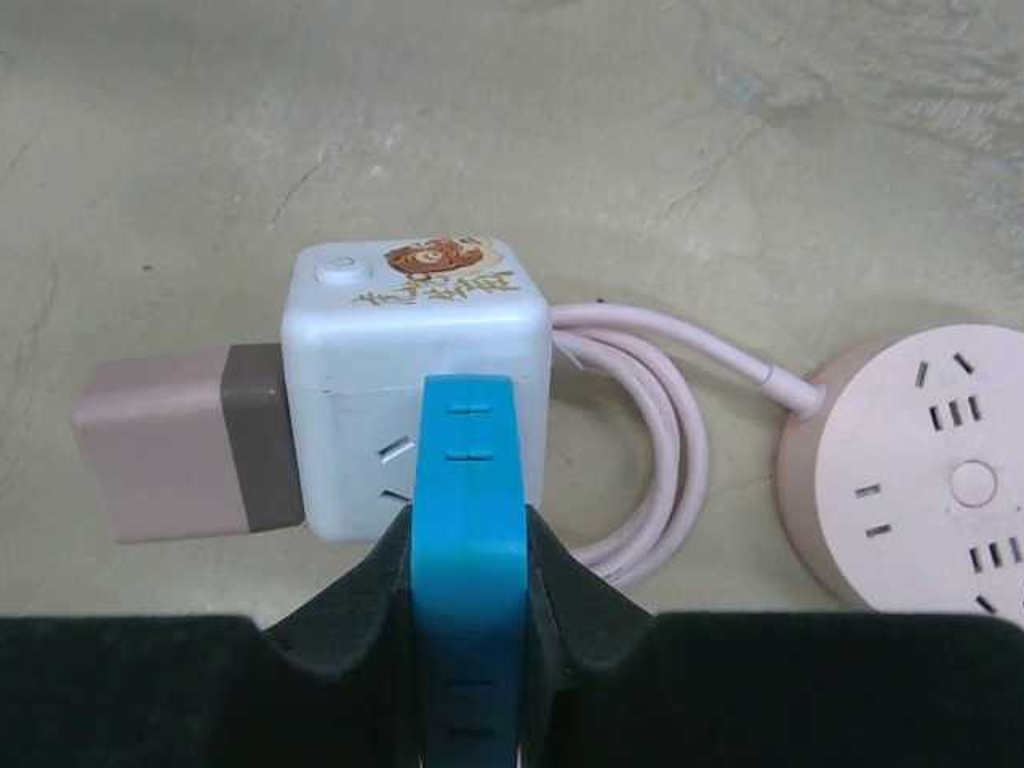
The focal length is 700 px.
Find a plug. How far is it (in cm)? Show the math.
Position in the image: (175, 440)
Edge pixels: (87, 459), (292, 432)
Span in the image = sqrt((292 - 87)**2 + (459 - 432)**2) = 207 px
Real span ~ 4.4 cm
Distance = focal length * real span / span in the image = 700 * 4.4 / 207 = 14.9 cm
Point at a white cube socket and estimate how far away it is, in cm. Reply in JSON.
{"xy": [397, 336], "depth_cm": 13.7}
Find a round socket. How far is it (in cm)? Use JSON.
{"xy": [964, 480], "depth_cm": 21.7}
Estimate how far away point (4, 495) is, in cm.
26.0
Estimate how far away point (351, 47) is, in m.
0.263
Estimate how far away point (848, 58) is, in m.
0.253
